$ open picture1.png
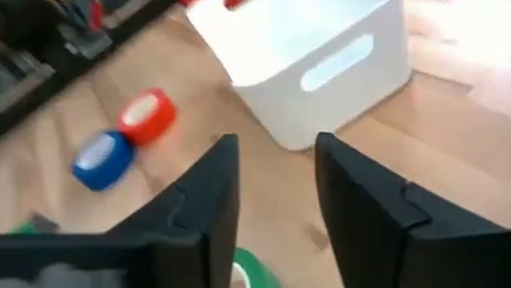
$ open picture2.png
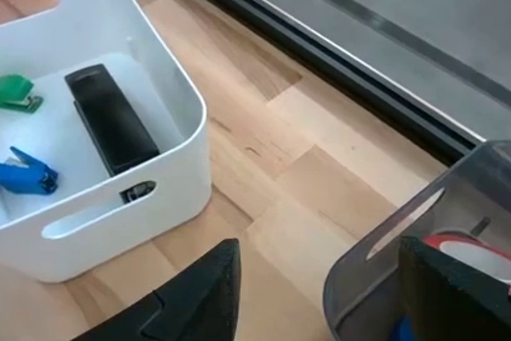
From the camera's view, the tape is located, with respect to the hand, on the right.
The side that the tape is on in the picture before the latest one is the left.
